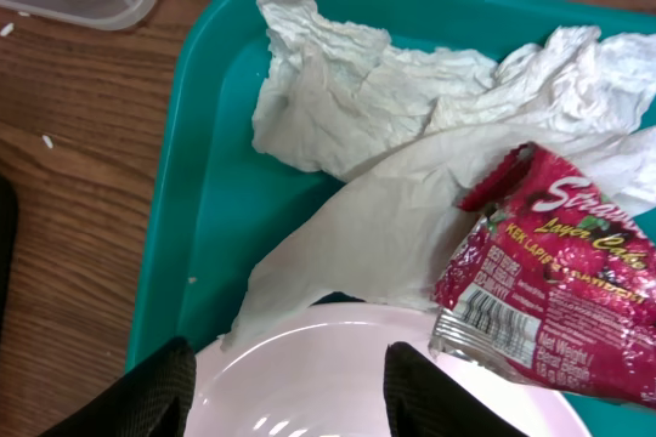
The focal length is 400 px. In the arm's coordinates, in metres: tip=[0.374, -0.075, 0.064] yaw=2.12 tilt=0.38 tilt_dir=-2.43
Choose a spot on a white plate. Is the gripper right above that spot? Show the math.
White plate: pixel (292, 386)
Spot straight below the gripper: (295, 313)
Gap right in the image ≈ -0.003 m
Gap up in the image ≈ -0.039 m
Image right, in the arm's axes = (cos(yaw), sin(yaw)) = (cos(2.12), sin(2.12)) = (-0.522, 0.853)
Image up, in the arm's axes = (-sin(yaw), cos(yaw)) = (-0.853, -0.522)
Move = gap right × image right + gap up × image up = -0.003 × (-0.522, 0.853) + (-0.039) × (-0.853, -0.522) = (0.035, 0.018) m
Target = tip + move = (0.374, -0.075) + (0.035, 0.018) = (0.409, -0.057) m
Distance to move = √(0.035² + 0.018²) = 0.039 m
Lined up (within 0.02 m)? 0.039 ≥ 0.02, so no
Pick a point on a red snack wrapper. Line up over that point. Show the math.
Red snack wrapper: pixel (555, 295)
Spot straight below the gripper: (295, 313)
Gap right in the image ≈ 0.088 m
Gap up in the image ≈ 0.005 m
Image right, in the arm's axes = (cos(yaw), sin(yaw)) = (cos(2.12), sin(2.12)) = (-0.522, 0.853)
Image up, in the arm's axes = (-sin(yaw), cos(yaw)) = (-0.853, -0.522)
Move = gap right × image right + gap up × image up = 0.088 × (-0.522, 0.853) + 0.005 × (-0.853, -0.522) = (-0.050, 0.072) m
Target = tip + move = (0.374, -0.075) + (-0.050, 0.072) = (0.324, -0.003) m
Distance to move = √((-0.050)² + 0.072²) = 0.088 m
Already lined up (within 0.02 m)? 0.088 ≥ 0.02, so no
